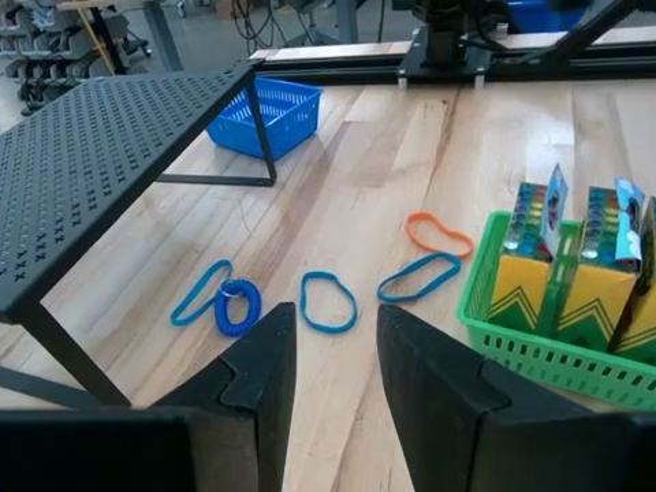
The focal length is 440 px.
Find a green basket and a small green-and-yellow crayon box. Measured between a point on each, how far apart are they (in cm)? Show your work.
Green basket: at (615, 380), depth ≈ 24.4 cm
Small green-and-yellow crayon box: at (530, 245), depth ≈ 24.0 cm
Gap in the image plane ≈ 9.1 cm
Depth gap = 24.4 - 24.0 = 0.4 cm
Distance = √(gap in the image plane² + depth gap²) = √(9.1² + 0.4²) = 9.1 cm
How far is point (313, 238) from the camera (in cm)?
43.9
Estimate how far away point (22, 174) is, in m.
0.35
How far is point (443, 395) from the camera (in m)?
0.07
